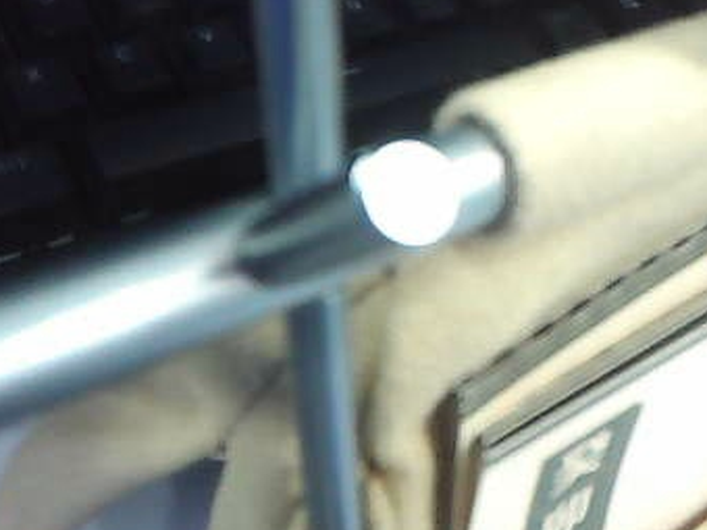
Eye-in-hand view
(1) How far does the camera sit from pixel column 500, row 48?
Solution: 8.7 in from the camera.
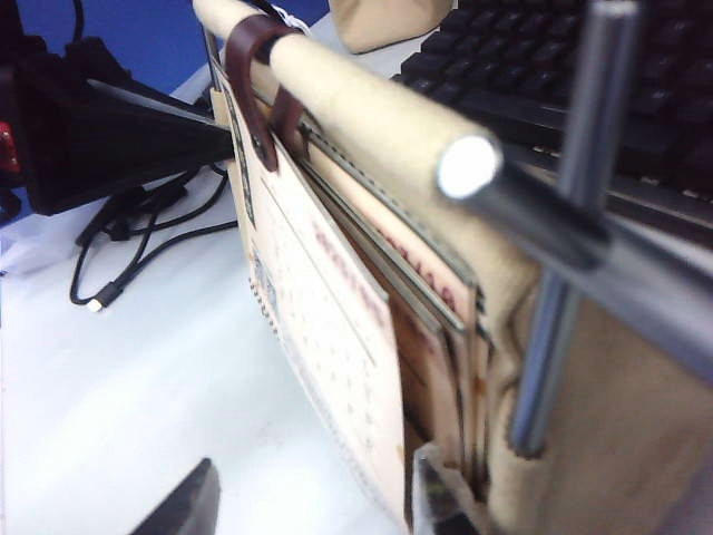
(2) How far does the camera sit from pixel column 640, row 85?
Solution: 8.2 in from the camera.
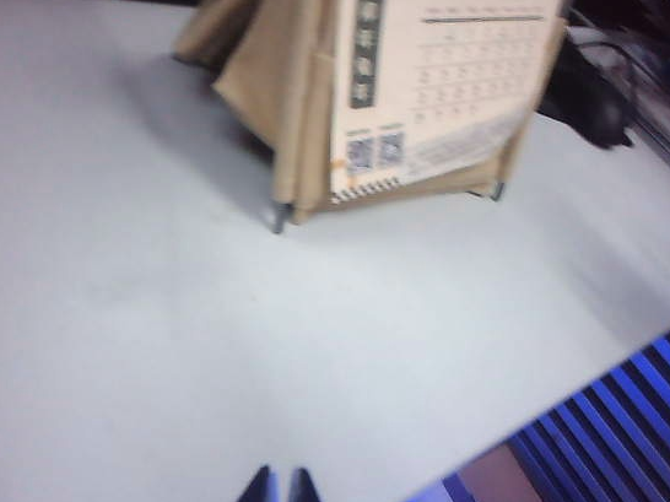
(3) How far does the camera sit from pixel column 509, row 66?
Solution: 12.6 in from the camera.
